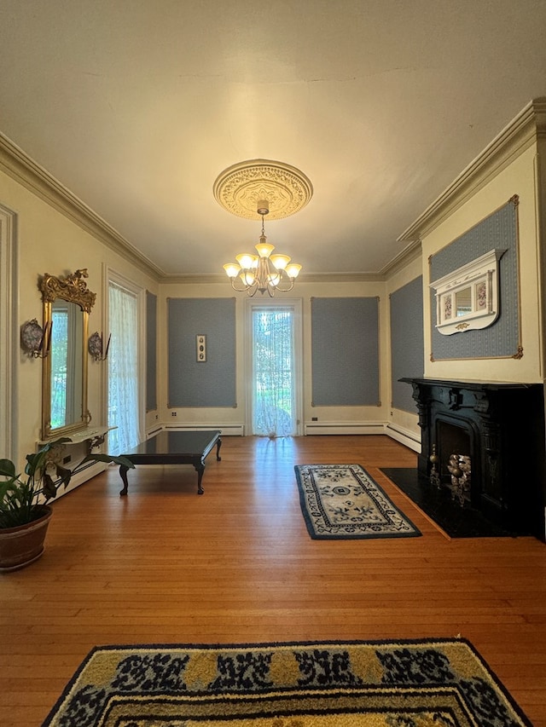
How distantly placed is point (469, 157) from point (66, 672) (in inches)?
162

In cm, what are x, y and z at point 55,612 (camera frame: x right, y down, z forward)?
(-116, 133, 155)

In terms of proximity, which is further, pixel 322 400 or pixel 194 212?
pixel 322 400

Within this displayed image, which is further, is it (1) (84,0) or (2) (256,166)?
(2) (256,166)

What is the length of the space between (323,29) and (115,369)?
4088 millimetres

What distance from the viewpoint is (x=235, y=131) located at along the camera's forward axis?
2.13 m

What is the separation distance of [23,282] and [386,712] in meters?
3.61

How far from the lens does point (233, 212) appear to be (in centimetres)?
305

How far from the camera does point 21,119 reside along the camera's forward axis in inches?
79.8

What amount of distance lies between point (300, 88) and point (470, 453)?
3.12 meters

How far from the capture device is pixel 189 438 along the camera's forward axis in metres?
3.78

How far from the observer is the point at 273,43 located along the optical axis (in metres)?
1.56

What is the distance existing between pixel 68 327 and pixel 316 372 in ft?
13.0

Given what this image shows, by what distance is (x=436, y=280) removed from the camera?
10.9ft

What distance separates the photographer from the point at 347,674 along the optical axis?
1215mm

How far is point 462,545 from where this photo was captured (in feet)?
6.81

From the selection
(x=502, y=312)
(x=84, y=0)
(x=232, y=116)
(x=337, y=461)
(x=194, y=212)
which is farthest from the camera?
(x=337, y=461)

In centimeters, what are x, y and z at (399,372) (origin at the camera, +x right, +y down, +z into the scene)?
(218, 16, 501)

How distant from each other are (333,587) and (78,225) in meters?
4.15

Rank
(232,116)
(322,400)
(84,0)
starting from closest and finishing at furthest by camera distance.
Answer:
(84,0) → (232,116) → (322,400)

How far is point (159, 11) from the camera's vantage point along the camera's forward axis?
141cm

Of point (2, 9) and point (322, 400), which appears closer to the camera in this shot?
point (2, 9)

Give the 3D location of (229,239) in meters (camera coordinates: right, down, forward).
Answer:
(-0.60, -1.69, 3.95)
